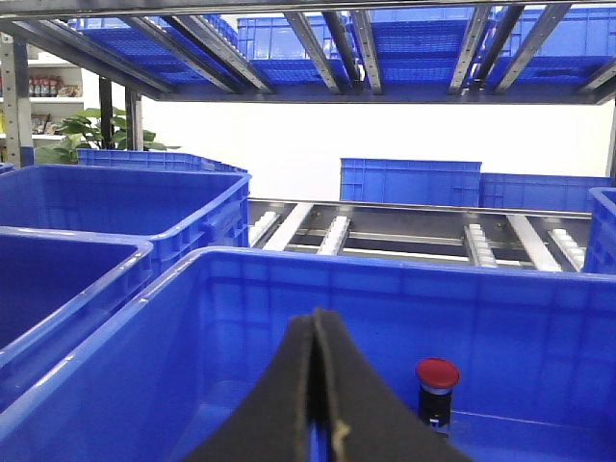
real distance point (477, 258) to point (459, 366) - 490 millimetres
camera range to point (477, 258) - 920 millimetres
d(point (243, 366), point (489, 206)) - 1525 millimetres
point (379, 293) distance to camera - 462 millimetres
lens-to-point (243, 332) distance - 512 millimetres
depth of point (489, 206) - 1822 millimetres
point (459, 366) camera depth - 470 millimetres
